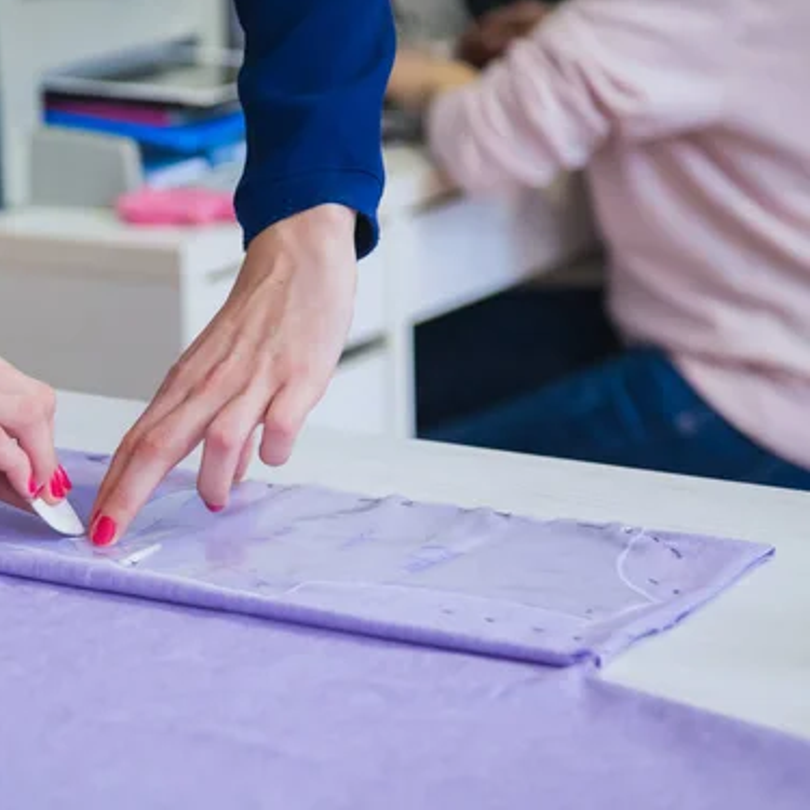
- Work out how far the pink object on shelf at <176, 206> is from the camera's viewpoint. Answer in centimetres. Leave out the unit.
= 382.0
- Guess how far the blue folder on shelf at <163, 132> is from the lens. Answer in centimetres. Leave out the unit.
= 401.6
